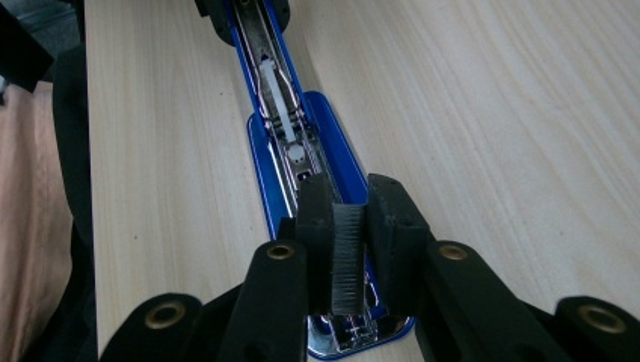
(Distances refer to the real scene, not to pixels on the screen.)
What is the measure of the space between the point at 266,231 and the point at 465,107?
0.13 metres

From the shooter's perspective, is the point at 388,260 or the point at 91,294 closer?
the point at 388,260

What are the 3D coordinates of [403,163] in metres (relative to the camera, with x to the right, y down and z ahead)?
(0.045, -0.009, 0.174)

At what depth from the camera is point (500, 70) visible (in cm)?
18.1

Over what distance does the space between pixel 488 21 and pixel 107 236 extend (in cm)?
25.6

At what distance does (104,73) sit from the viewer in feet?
0.75

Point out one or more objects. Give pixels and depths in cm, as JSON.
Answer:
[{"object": "dark ribbed staple strip", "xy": [347, 261], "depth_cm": 9.6}]

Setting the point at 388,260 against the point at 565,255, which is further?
the point at 565,255

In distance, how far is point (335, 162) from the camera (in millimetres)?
169

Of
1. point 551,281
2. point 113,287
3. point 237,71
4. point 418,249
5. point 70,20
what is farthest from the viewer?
point 70,20

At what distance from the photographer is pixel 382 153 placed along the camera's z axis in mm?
178

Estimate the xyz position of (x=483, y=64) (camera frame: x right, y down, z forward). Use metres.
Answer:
(0.093, -0.066, 0.184)

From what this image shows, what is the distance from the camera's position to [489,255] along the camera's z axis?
155 mm

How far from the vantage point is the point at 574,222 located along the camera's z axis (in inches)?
6.01

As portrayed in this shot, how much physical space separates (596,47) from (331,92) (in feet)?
0.48

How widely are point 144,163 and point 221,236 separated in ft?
0.23

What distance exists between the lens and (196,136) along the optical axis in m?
0.20

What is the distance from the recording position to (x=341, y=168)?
0.17 meters
